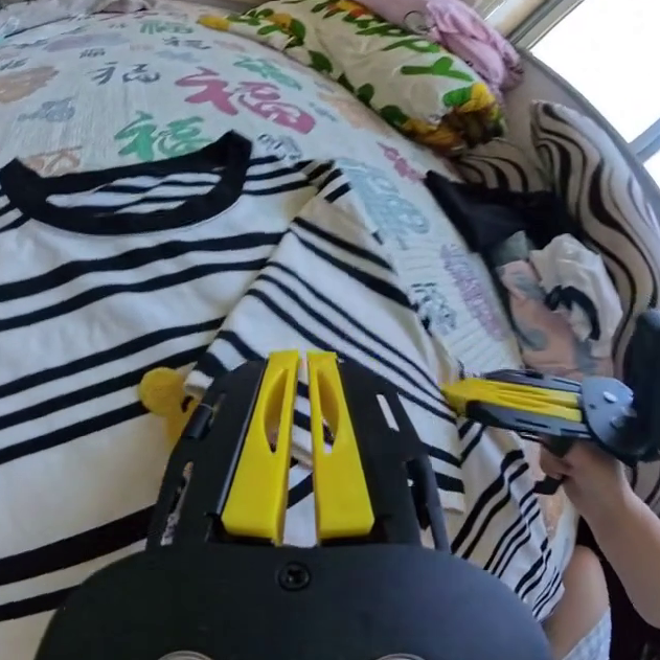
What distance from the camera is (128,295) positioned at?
0.126 meters

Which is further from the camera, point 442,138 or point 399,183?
point 442,138

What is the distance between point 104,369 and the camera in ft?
0.352

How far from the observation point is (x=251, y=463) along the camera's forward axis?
0.071 metres

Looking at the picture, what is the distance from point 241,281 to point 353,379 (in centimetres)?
9.8

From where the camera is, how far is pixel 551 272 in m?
0.357

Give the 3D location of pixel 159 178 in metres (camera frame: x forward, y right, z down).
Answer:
(0.164, -0.114, -0.106)

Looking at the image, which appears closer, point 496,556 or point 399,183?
point 496,556

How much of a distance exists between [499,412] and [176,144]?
0.319m

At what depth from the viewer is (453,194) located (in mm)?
439

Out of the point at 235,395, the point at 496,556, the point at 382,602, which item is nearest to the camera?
the point at 382,602

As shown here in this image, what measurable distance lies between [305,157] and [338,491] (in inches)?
12.12

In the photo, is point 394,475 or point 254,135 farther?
point 254,135

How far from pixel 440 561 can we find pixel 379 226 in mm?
280

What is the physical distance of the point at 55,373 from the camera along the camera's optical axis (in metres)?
0.094

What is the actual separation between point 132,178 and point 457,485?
1.026 feet

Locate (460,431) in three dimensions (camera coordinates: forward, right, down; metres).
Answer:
(0.210, 0.104, 0.078)

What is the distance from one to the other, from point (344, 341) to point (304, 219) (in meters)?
0.103

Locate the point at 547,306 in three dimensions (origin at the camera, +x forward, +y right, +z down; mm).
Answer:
(359, 314, -36)

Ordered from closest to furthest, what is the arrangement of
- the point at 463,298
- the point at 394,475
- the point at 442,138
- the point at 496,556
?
the point at 394,475 < the point at 496,556 < the point at 463,298 < the point at 442,138

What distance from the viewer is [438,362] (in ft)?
0.764

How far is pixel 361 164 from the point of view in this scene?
345 millimetres

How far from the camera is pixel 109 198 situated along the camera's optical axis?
0.458ft
